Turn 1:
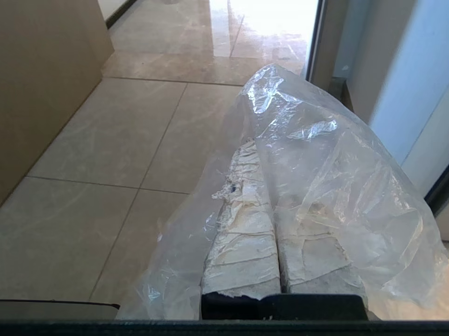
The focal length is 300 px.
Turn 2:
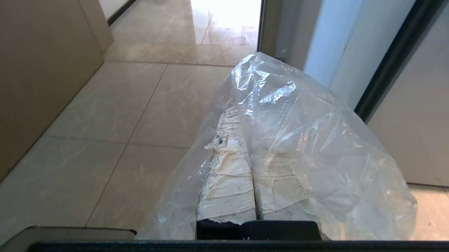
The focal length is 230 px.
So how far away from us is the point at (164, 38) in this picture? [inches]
The point at (164, 38) sits about 62.3 inches away.
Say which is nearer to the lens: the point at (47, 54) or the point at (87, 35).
That would be the point at (47, 54).
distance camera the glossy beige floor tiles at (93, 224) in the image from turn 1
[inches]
Roughly 35.2 inches from the viewpoint.
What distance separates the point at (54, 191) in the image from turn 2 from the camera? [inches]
I'd estimate 32.2 inches.
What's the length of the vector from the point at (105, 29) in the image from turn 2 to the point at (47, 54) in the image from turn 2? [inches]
Somewhere around 21.7 inches.
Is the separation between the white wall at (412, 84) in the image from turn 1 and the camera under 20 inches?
no
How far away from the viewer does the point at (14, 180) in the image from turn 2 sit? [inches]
33.4 inches from the camera.
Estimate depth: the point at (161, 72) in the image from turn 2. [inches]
Depth: 51.4 inches.
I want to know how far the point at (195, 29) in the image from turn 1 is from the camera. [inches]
It's 69.1 inches away.
